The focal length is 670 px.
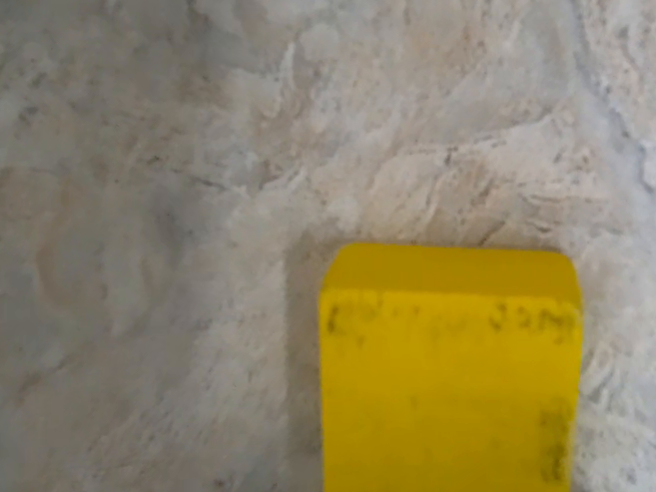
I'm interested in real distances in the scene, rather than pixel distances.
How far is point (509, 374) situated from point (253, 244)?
0.04 meters

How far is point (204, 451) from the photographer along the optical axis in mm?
103

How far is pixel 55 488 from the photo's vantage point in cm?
11.0

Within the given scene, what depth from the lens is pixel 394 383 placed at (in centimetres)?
7.8

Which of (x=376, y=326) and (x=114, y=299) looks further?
(x=114, y=299)

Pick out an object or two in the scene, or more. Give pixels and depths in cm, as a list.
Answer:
- yellow block [446,419]: 7.8 cm

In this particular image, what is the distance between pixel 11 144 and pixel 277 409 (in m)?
0.05

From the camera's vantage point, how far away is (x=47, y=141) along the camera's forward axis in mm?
91

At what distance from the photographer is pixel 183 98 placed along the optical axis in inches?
3.36

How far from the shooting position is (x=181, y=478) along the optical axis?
0.345 feet

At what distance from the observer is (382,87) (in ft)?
0.26

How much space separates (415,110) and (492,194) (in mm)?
14

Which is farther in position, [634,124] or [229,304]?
[229,304]

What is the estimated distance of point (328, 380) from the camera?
80 mm

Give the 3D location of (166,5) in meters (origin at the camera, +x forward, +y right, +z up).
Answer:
(0.082, -0.018, 0.027)

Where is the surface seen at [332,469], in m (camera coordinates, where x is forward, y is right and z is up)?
(0.084, 0.001, -0.024)

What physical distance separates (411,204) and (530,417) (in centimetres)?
2.7
